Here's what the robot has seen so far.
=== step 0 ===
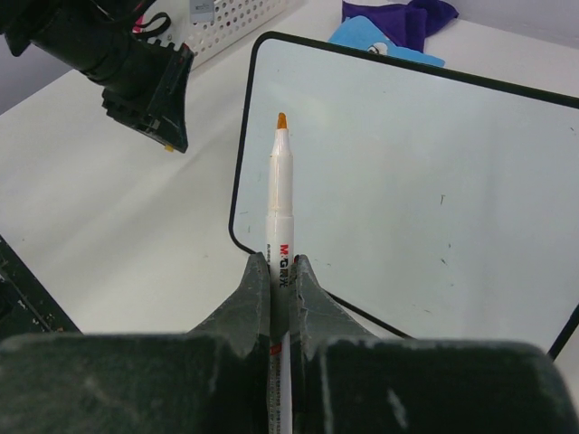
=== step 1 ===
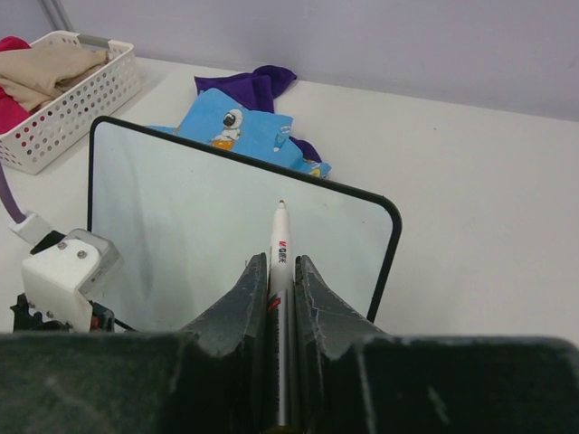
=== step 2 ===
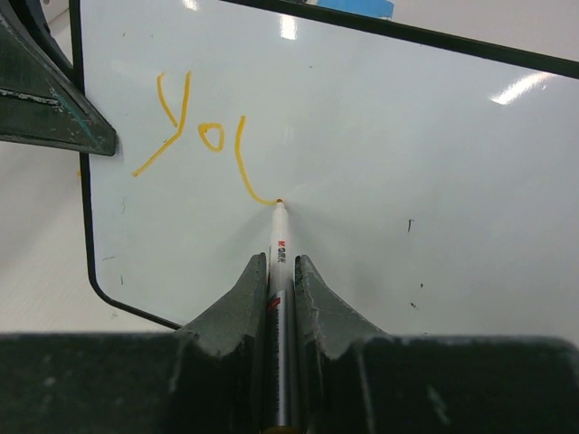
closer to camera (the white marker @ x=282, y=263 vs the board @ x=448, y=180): The white marker
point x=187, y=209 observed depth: 0.23 metres
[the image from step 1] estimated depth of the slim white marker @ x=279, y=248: 0.15 metres
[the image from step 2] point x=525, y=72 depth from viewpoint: 0.15 metres
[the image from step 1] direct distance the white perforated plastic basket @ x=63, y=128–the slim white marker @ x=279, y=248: 0.61 metres
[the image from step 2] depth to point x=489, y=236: 0.19 metres
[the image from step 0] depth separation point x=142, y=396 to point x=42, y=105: 0.62 metres
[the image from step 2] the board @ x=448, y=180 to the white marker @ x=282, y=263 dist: 0.09 metres
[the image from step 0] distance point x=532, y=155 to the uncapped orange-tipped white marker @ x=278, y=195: 0.20 metres
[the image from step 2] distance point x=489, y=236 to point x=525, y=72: 0.07 metres
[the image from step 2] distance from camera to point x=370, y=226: 0.20 metres
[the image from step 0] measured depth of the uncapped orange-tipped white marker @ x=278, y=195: 0.13 metres
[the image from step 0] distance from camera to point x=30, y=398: 0.03 metres
